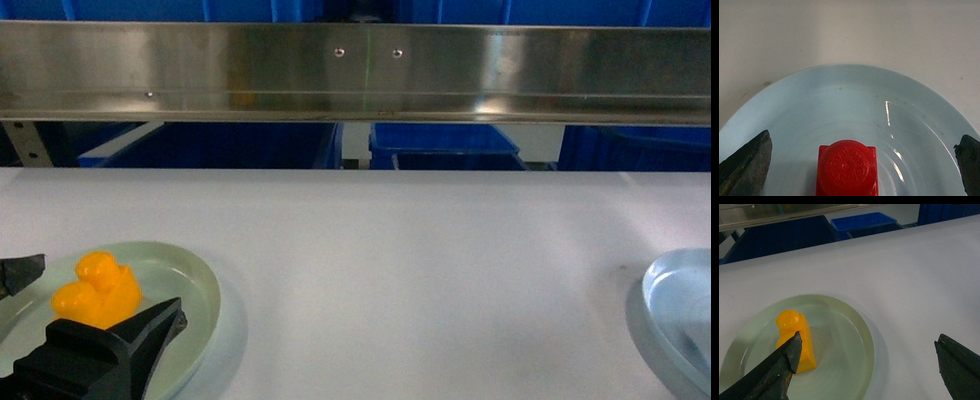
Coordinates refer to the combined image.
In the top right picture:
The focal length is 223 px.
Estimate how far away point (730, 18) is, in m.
0.23
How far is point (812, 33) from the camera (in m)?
0.22
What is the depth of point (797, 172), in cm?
14.6
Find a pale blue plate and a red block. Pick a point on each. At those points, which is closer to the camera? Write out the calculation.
Pale blue plate: pixel (829, 101), depth ≈ 17.4 cm
Red block: pixel (846, 177), depth ≈ 9.5 cm
Compare the depths: 9.5 < 17.4
Closer to the camera: red block
